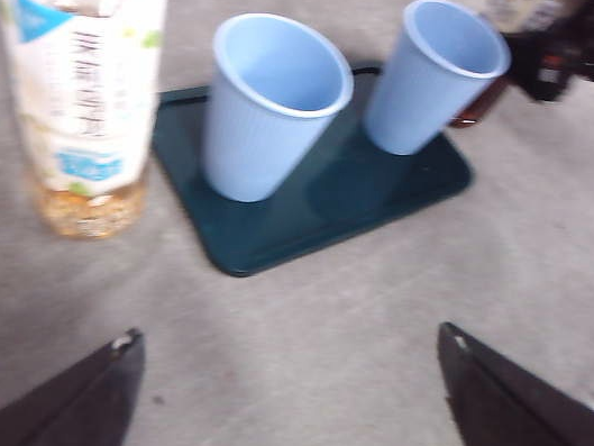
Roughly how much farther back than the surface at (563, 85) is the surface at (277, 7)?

Approximately 100 mm.

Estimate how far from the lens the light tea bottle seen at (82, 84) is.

Maybe 212 mm.

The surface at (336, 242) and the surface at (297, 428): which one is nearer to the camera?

the surface at (297, 428)

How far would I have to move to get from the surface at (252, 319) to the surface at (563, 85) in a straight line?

It's about 306 mm.

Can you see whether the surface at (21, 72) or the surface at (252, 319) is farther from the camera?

The surface at (252, 319) is deeper.

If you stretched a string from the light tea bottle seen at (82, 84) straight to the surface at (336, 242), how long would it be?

Roughly 213 mm in a straight line.

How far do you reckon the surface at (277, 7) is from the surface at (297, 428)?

My estimate is 396 mm.

